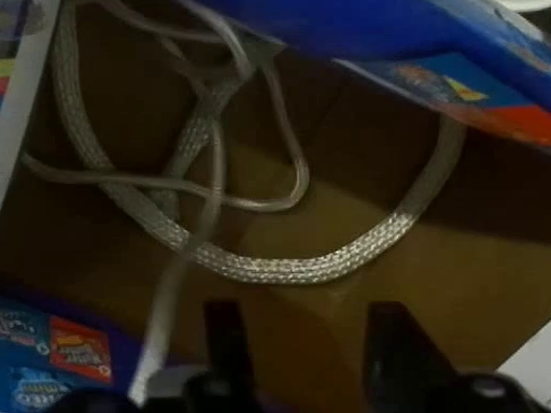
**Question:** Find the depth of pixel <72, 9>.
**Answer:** Roughly 14.9 in

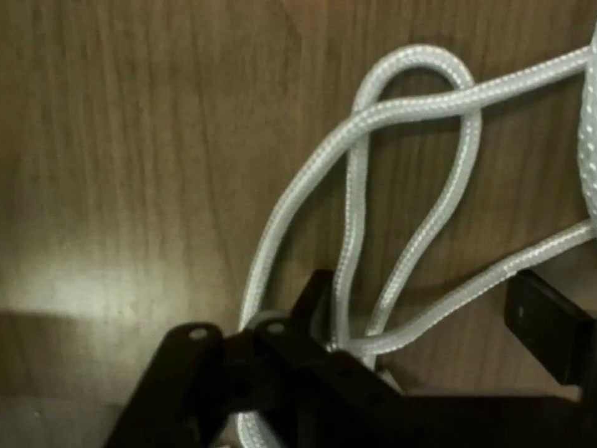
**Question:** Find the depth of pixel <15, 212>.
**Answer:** Roughly 6.1 in

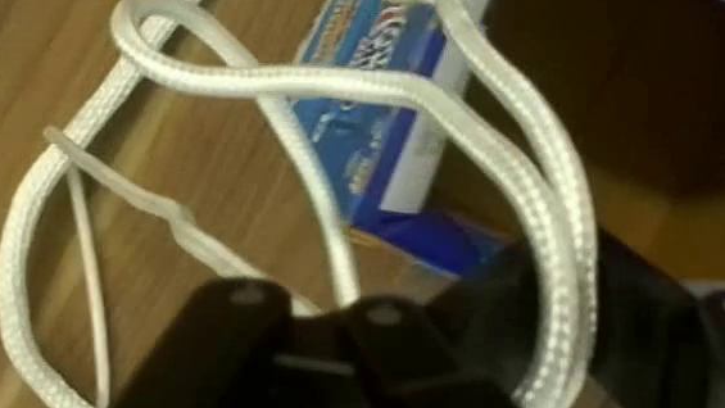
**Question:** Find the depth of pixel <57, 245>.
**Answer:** Roughly 19.0 in

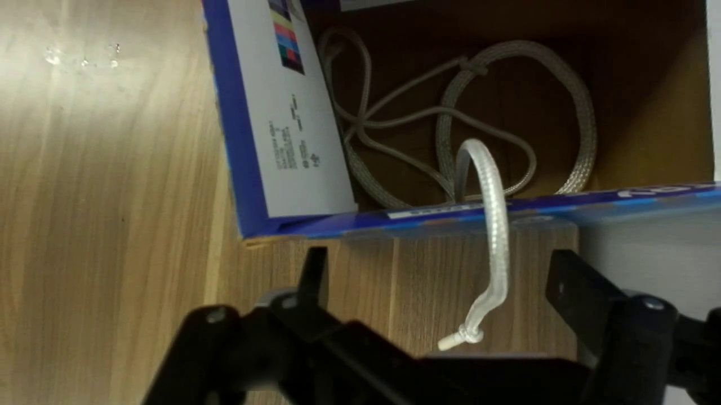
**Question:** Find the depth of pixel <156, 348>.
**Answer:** Roughly 14.4 in

